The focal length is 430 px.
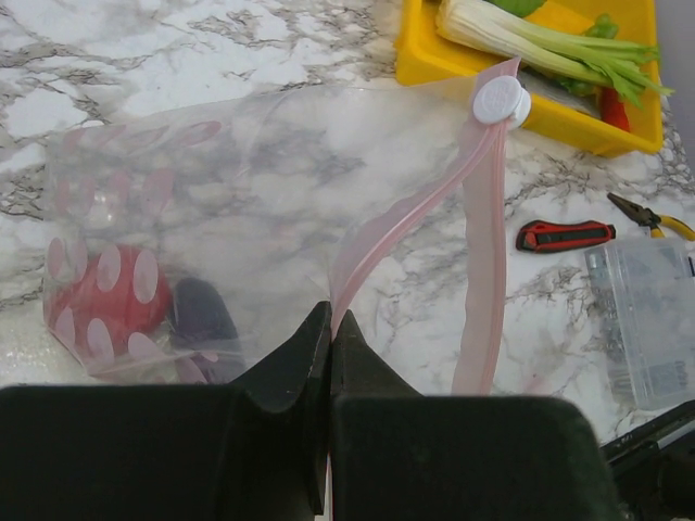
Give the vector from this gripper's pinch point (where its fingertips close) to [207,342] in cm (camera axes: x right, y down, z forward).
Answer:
(-11.2, 4.5, 20.5)

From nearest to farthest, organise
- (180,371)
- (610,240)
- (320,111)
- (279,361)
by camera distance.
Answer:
1. (279,361)
2. (180,371)
3. (320,111)
4. (610,240)

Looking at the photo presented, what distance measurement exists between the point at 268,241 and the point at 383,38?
0.929 ft

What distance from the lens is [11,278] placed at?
322mm

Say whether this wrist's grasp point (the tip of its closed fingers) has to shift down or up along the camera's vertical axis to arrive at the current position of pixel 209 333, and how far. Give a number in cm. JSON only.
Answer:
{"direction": "down", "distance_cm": 3.8}

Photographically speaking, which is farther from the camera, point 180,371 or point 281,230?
point 281,230

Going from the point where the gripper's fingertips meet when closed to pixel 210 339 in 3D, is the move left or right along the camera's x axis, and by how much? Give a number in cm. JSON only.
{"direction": "left", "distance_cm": 11.1}

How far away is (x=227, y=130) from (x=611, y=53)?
1.629 feet

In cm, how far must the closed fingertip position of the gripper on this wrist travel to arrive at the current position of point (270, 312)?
24.2

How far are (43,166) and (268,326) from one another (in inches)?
8.88

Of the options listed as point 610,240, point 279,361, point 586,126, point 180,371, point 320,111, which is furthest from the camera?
point 610,240

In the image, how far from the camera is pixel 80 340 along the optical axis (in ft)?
1.047

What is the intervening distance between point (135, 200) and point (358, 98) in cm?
25.1

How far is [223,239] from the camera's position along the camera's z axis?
0.381 meters

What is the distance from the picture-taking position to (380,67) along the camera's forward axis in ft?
1.578

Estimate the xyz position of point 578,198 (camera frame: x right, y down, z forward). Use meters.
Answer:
(0.301, -0.089, 0.557)

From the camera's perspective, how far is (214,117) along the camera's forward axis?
40.1 cm

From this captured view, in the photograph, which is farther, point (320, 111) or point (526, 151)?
point (526, 151)

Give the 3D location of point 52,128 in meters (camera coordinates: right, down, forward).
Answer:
(-0.248, -0.114, 0.351)

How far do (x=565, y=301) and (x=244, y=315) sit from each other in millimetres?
383

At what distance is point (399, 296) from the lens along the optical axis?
1.436 ft

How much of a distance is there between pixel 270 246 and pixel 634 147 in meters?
0.476

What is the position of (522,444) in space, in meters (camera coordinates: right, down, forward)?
(0.013, 0.013, 0.031)

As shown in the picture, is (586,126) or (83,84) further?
(586,126)

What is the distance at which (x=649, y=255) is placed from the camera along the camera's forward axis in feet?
1.731

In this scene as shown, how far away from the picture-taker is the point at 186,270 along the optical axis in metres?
0.363

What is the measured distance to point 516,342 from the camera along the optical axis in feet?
1.576
